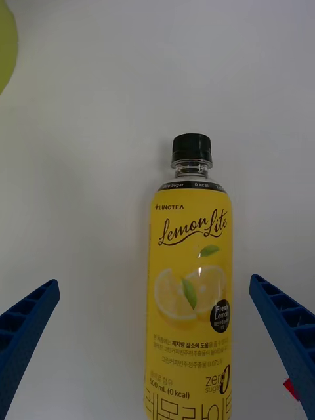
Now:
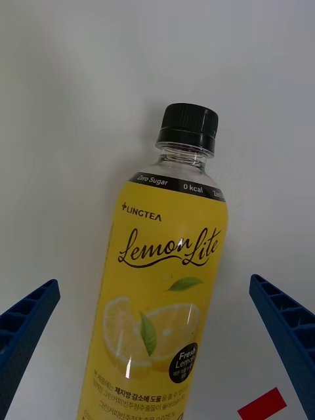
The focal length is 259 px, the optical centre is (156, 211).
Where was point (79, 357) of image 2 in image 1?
[137, 347]
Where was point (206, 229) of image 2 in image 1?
[216, 210]
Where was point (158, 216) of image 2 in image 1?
[181, 206]
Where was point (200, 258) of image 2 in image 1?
[216, 231]
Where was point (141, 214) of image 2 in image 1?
[169, 208]
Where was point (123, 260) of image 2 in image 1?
[162, 243]
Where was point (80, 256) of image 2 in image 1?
[127, 260]
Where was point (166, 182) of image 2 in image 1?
[182, 184]
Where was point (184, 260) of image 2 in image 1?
[204, 233]
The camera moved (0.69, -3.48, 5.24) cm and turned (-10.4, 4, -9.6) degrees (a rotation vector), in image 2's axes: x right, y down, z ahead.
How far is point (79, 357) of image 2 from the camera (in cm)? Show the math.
In image 1: (137, 347)
Lens distortion: small
Corrected for the turn = (137, 347) rotated by (10.4, -4, 9.6) degrees = (103, 287)
Disparity in y = 287 − 357 = -70 px
Pixels from centre = 287 − 211 = 76 px
Depth = (focal length × move down − pixels from centre × move ahead) ÷ disparity = (259 × (-3.48) − 76 × 5.24) ÷ (-70) = (-901.32 − 398.24) ÷ (-70) = -1299.56 ÷ (-70) = 18.6 cm
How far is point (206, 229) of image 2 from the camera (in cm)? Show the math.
In image 1: (216, 210)
Lens distortion: small
Corrected for the turn = (216, 210) rotated by (10.4, -4, 9.6) degrees = (201, 172)
Disparity in y = 172 − 229 = -57 px
Pixels from centre = 172 − 211 = -39 px
Depth = (focal length × move down − pixels from centre × move ahead) ÷ disparity = (259 × (-3.48) − (-39) × 5.24) ÷ (-57) = (-901.32 − (-204.36)) ÷ (-57) = -696.96 ÷ (-57) = 12.2 cm
